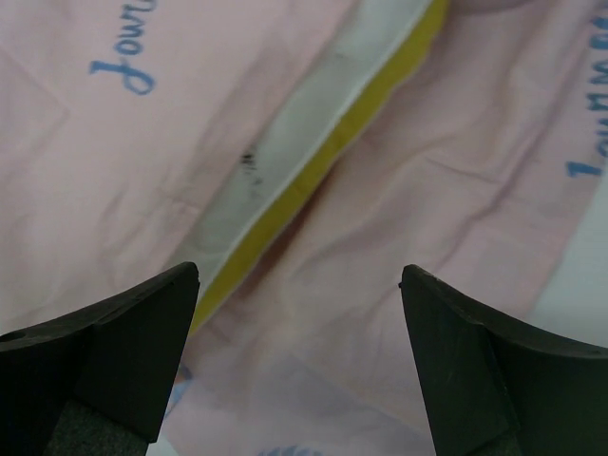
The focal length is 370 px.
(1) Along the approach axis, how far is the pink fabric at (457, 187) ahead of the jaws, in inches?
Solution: I'd say 4.2 in.
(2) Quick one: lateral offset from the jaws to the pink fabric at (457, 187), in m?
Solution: Close to 0.106 m right.
